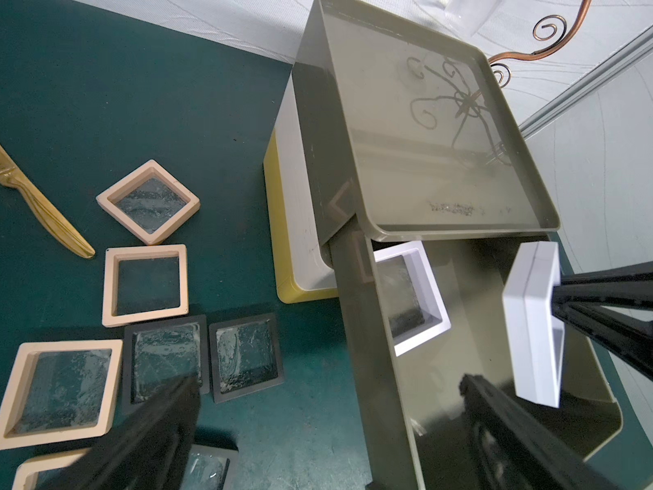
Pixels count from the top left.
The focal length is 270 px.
What is the depth value of the surface at <189, 157>?
~34.7 centimetres
What is the depth value of the surface at <240, 206>?
~35.1 centimetres
depth check: the surface at <304, 468> vs the surface at <174, 51>, which is farther
the surface at <174, 51>
The surface at <636, 443> — depth?
~49.0 centimetres
The surface at <14, 274> is how far from the camera?
~24.9 centimetres
